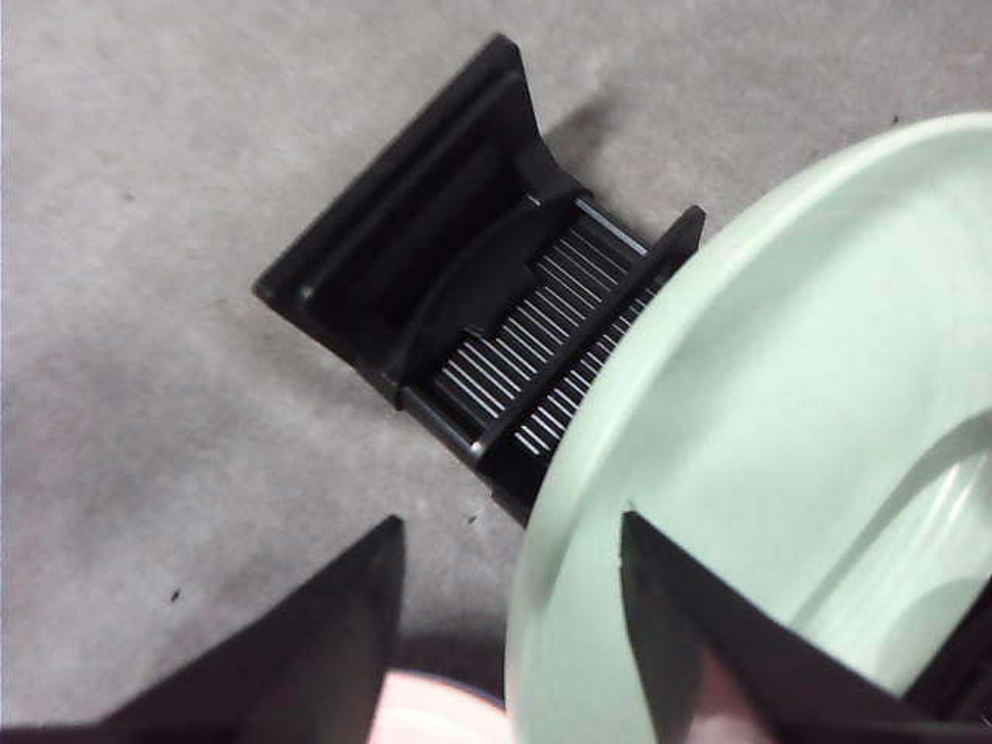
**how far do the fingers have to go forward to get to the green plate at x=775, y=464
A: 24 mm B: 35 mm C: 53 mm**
C

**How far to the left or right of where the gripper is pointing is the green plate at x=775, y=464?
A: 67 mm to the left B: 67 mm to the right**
B

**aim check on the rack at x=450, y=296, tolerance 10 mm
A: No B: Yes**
A

